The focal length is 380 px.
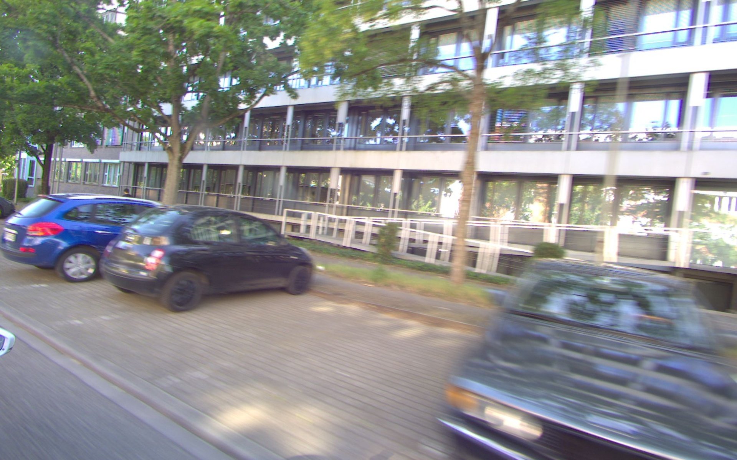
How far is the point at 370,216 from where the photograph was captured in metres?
21.0

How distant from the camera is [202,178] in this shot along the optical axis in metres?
28.6

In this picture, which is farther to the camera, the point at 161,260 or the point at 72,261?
the point at 72,261

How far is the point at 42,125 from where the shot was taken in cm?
1684

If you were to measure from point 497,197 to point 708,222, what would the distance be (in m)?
7.62

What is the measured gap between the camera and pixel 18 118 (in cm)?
1643

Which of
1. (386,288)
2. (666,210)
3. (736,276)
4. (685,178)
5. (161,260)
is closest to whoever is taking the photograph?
(161,260)

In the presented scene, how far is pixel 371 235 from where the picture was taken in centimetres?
1724

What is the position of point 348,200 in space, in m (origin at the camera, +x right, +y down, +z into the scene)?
(-1.25, -2.18, 21.72)

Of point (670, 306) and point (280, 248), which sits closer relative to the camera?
point (670, 306)

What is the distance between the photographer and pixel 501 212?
17496 mm

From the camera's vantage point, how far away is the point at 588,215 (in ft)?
51.5

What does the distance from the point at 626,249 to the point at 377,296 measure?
12243mm

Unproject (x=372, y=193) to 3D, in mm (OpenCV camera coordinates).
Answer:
(131, -2540, 21109)

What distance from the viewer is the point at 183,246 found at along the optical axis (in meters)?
5.42

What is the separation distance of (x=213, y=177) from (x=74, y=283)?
75.7 feet

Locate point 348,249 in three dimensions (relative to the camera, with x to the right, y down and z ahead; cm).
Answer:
(-90, 37, 1594)

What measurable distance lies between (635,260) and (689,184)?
3.00m

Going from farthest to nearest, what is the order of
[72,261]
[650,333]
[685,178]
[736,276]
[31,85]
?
[31,85] > [685,178] > [736,276] > [72,261] > [650,333]

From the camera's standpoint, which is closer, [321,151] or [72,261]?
[72,261]

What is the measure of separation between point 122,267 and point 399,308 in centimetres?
444

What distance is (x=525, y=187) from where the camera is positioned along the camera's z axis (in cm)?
1697

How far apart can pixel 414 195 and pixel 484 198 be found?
358cm
